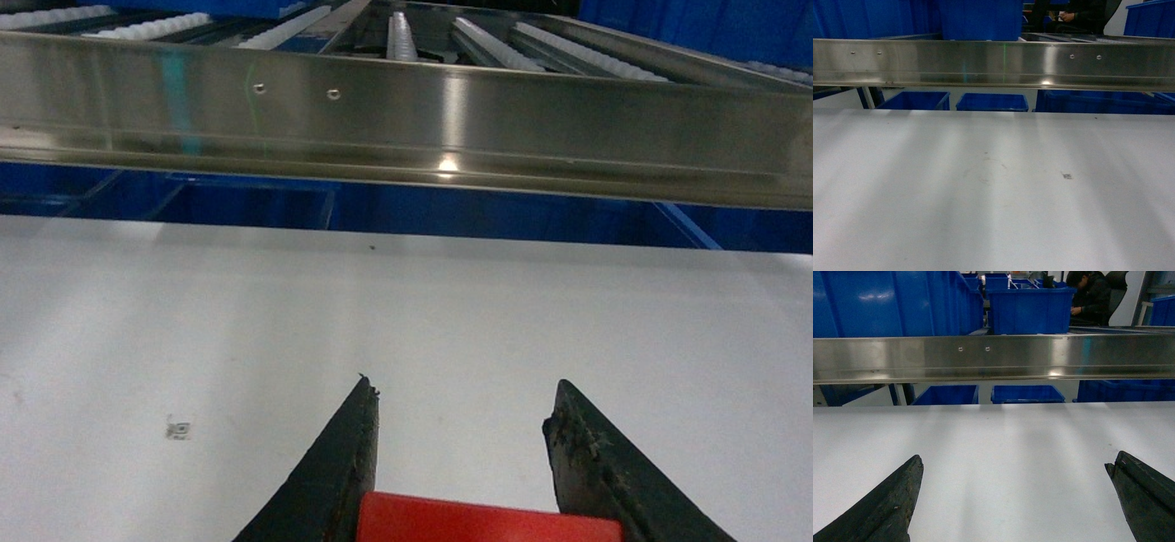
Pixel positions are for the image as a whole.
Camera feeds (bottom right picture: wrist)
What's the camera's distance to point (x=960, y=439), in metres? The depth is 0.467 m.
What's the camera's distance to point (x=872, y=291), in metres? The depth is 0.444 m.
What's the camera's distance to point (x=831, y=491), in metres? The depth is 0.358 m.
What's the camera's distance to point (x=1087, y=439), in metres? The depth is 0.467 m.
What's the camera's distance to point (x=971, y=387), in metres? The depth is 1.491 m.
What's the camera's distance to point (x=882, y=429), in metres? The depth is 0.501 m.
